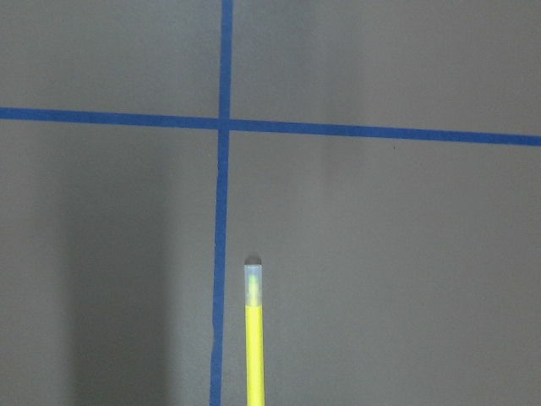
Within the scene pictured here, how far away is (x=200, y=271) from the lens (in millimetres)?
357

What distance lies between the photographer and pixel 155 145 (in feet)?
1.154

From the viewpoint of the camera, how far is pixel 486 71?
379 mm

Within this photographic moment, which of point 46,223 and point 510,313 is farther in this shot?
point 510,313

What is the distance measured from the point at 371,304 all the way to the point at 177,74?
280 mm

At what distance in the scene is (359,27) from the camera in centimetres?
36.7

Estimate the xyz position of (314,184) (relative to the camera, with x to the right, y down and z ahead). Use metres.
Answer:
(0.041, -0.016, 0.365)

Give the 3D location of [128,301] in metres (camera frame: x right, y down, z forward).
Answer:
(-0.128, 0.090, 0.351)

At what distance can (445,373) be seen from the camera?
0.379 m

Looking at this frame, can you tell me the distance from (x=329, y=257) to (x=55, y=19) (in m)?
0.326

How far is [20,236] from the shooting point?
1.124 ft

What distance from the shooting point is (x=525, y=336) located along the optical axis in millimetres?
386

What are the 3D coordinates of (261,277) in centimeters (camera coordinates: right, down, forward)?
(-0.8, 7.0, 35.7)

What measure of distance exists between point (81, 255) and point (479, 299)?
37.8cm

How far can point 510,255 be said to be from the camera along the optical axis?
384 mm

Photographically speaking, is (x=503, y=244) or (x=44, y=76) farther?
(x=503, y=244)

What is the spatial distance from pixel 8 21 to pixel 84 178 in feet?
0.495

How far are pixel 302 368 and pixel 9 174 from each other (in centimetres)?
31.6

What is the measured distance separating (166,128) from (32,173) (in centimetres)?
12.3

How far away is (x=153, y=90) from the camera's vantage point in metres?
0.351

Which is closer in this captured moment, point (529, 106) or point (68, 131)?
point (68, 131)
